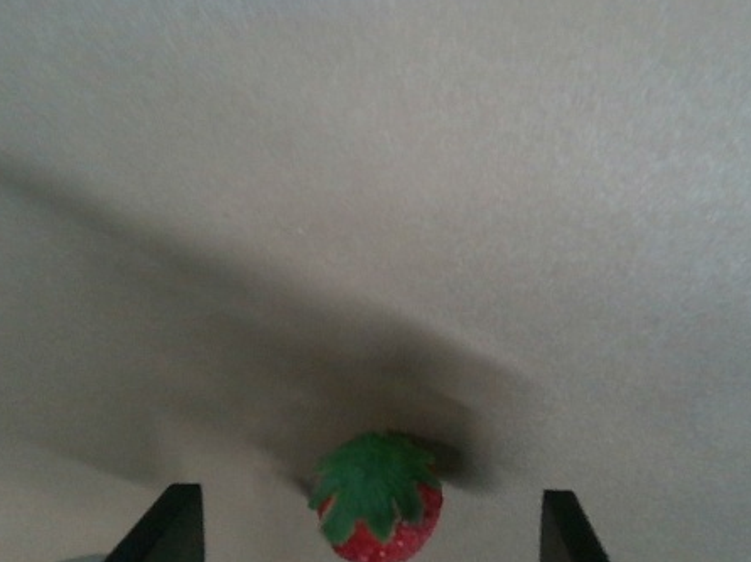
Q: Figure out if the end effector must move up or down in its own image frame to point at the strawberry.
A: Up.
